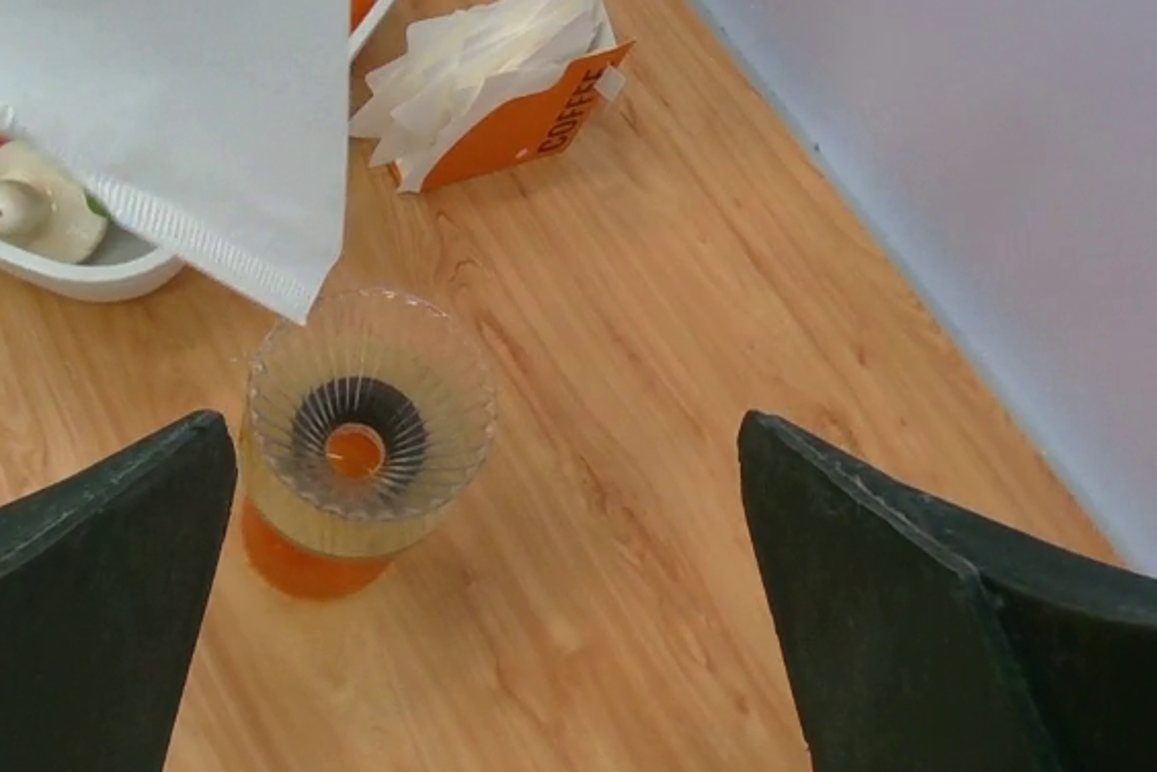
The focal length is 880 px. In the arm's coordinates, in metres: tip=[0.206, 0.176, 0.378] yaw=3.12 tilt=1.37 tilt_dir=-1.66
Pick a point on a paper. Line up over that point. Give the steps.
Paper: pixel (489, 52)
Spot straight below the gripper: (279, 668)
Error right in the picture: about 0.077 m
Error up in the picture: about 0.341 m
Picture right, in the arm's axes = (cos(yaw), sin(yaw)) = (cos(3.12), sin(3.12)) = (-1.000, 0.022)
Picture up, in the arm's axes = (-sin(yaw), cos(yaw)) = (-0.022, -1.000)
Move = error right * picture right + error up * picture up = 0.077 * (-1.000, 0.022) + 0.341 * (-0.022, -1.000) = (-0.085, -0.339) m
Target = tip + move = (0.206, 0.176) + (-0.085, -0.339) = (0.121, -0.163) m
Length of the move = sqrt((-0.085)^2 + (-0.339)^2) = 0.349 m
Lined up already (within 0.02 m)? 0.349 >= 0.02, so no
